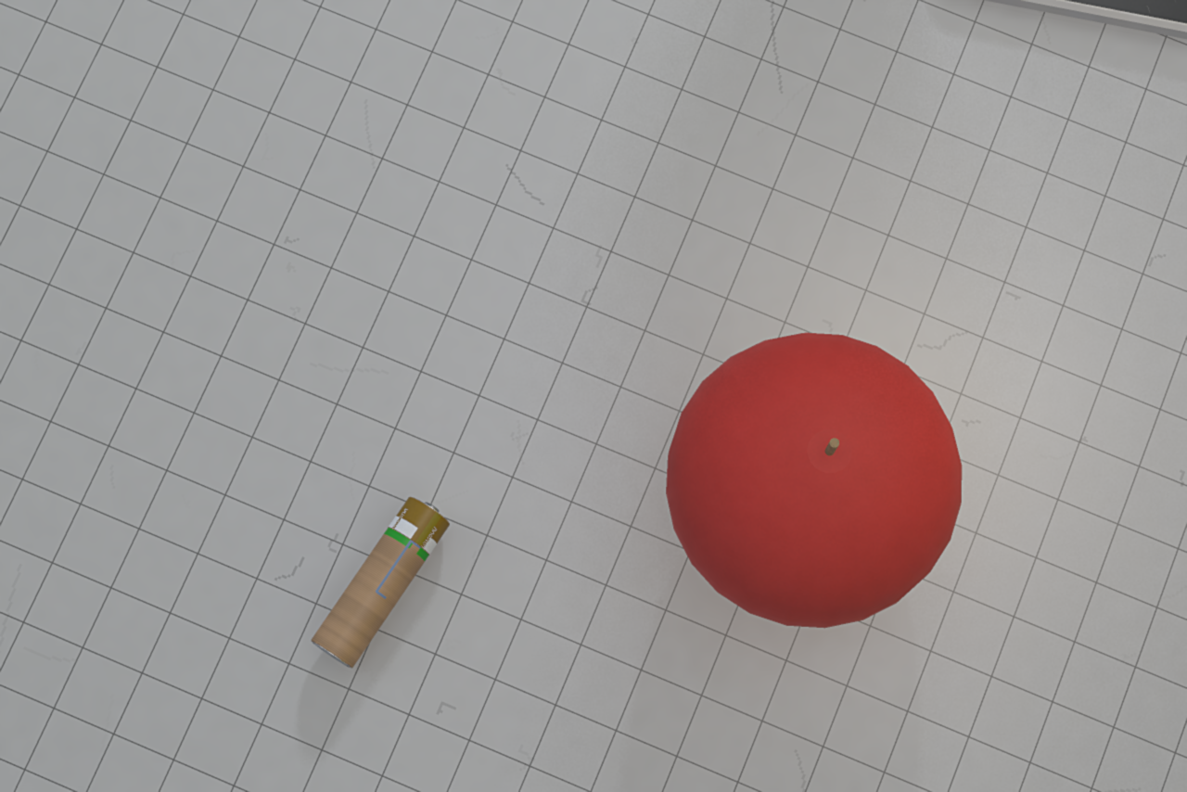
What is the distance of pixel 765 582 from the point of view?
59.4 centimetres

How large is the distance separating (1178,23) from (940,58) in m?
0.073

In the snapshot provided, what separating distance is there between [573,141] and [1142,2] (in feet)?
0.587

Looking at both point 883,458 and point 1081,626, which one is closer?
point 883,458

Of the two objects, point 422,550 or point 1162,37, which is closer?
point 422,550

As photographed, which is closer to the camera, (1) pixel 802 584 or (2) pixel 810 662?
(1) pixel 802 584

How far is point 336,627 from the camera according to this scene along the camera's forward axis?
0.633 m

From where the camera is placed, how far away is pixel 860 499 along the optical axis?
584mm

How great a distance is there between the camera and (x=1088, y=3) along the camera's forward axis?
0.687m

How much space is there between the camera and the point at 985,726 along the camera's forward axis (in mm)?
644

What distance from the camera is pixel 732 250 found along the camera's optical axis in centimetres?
67.5

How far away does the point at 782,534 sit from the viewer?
1.921 ft

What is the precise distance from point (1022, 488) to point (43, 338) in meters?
0.292

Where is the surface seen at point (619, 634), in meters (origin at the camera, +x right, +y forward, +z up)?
(0.007, 0.648, -0.069)

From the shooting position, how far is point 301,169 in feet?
2.226

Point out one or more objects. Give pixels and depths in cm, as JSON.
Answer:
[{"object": "battery", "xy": [380, 581], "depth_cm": 63.6}]

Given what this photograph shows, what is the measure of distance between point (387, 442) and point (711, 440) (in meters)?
0.111

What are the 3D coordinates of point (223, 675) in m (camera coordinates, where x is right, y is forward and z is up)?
(-0.106, 0.643, -0.080)
